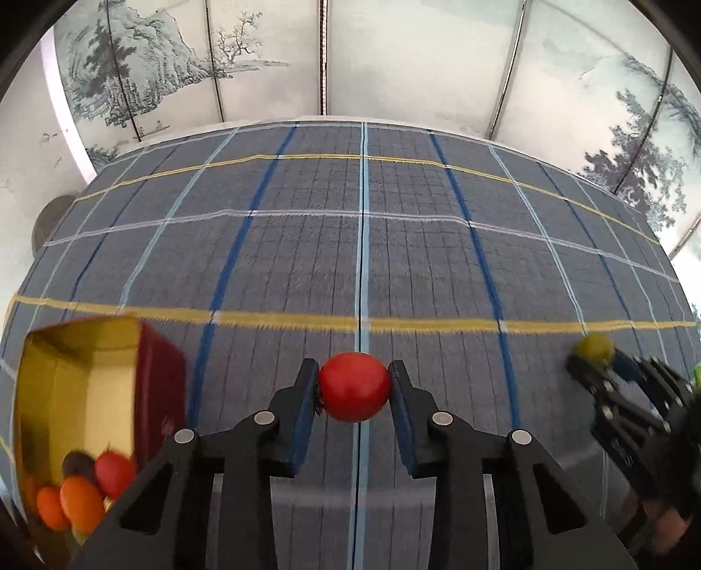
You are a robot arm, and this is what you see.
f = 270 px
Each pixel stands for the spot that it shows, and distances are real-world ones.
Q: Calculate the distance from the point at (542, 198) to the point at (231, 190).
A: Approx. 38.7 centimetres
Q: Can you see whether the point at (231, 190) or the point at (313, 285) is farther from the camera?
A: The point at (231, 190)
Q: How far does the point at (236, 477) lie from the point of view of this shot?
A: Approx. 4.8 centimetres
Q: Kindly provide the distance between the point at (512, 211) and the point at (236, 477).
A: Approx. 32.2 centimetres
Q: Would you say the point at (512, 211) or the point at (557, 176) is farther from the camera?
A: The point at (557, 176)
